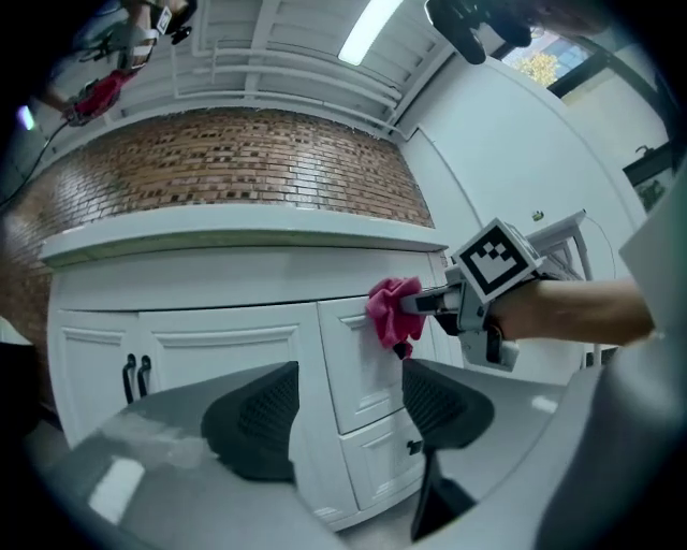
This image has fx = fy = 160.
Prompt: Which lies at the greater depth: pixel column 203, row 268 or the brick wall located at column 237, row 184?
Response: the brick wall located at column 237, row 184

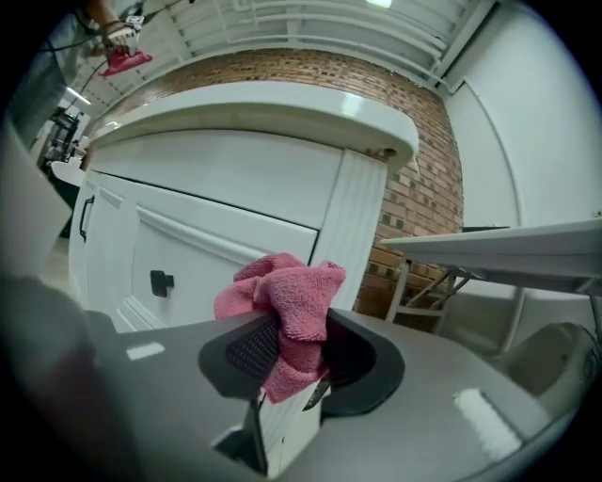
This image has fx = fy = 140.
Prompt: Which lies at the greater depth: the corner post located at column 345, row 235 or the pink cloth located at column 288, row 310?
Response: the corner post

